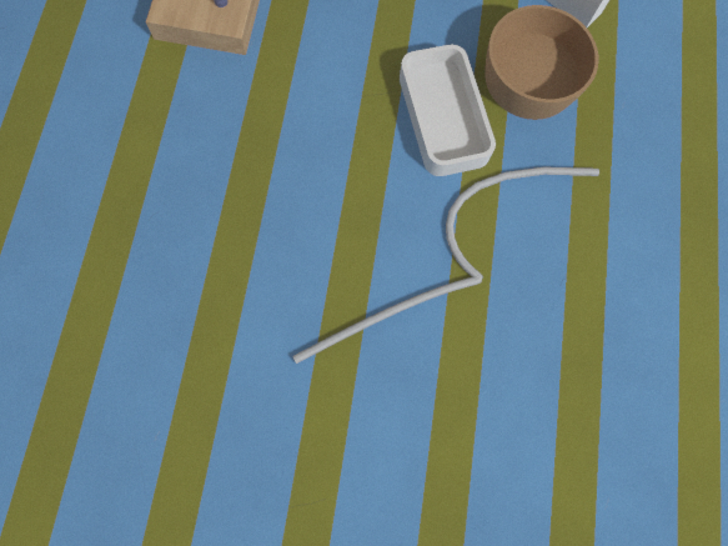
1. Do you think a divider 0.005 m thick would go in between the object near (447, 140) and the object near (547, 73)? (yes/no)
Yes.
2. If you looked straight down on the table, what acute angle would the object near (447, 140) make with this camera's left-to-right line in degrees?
76
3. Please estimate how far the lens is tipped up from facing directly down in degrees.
14
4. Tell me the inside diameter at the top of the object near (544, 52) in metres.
0.055
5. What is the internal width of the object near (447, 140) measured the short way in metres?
0.031
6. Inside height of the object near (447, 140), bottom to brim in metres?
0.012
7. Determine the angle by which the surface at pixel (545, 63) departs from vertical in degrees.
90
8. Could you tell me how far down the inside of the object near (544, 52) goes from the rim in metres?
0.019
